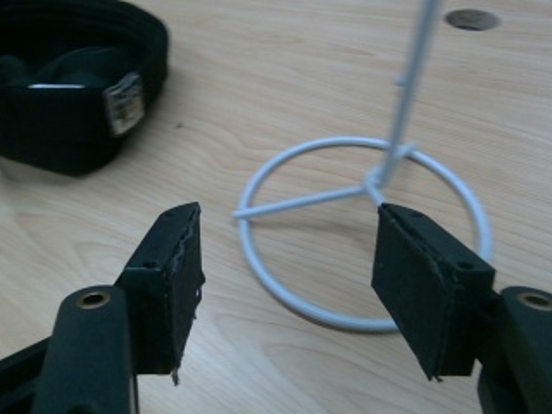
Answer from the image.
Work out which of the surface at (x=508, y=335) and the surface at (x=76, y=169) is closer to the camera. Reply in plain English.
Of the surface at (x=76, y=169) and the surface at (x=508, y=335), the one nearer the lens is the surface at (x=508, y=335).

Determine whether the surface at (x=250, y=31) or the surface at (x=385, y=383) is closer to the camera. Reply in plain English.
Of the surface at (x=250, y=31) and the surface at (x=385, y=383), the one in front from the camera's view is the surface at (x=385, y=383).

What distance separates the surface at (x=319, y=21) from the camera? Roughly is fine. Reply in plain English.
The camera's distance to the surface at (x=319, y=21) comes out to 39 cm.

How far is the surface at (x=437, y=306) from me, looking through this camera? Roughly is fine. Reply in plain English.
The distance from the camera to the surface at (x=437, y=306) is 7 cm.

